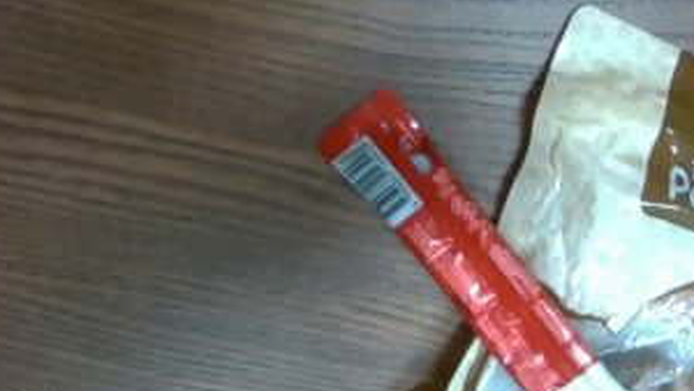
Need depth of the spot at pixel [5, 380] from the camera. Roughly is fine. Close to 30 cm.
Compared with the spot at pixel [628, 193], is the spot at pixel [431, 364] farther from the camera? yes
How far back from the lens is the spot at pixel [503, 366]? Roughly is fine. The depth is 27 cm.
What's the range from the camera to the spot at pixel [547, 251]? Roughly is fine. The spot at pixel [547, 251] sits about 26 cm away.
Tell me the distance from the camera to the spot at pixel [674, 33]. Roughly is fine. 26 cm, roughly.
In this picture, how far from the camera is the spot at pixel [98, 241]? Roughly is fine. Roughly 28 cm from the viewpoint.
